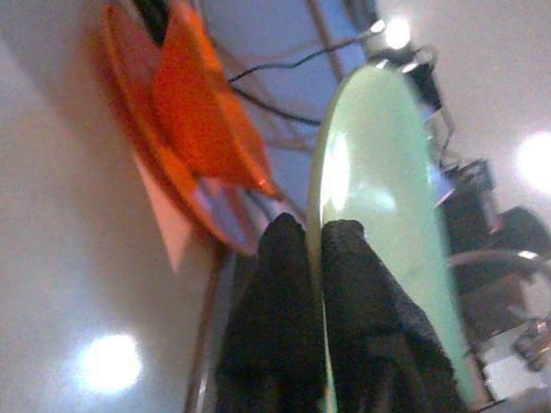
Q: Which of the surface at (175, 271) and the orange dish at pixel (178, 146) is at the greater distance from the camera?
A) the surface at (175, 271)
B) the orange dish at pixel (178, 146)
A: B
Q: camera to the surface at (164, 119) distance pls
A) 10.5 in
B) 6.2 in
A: A
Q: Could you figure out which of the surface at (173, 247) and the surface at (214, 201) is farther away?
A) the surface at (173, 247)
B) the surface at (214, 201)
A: B
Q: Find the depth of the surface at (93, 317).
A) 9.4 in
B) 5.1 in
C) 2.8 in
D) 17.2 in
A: B
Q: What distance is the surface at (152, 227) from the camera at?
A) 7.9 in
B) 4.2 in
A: A
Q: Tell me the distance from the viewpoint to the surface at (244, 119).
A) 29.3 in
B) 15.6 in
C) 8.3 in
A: B
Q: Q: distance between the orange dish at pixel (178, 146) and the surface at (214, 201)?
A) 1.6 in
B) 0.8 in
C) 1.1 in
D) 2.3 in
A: D
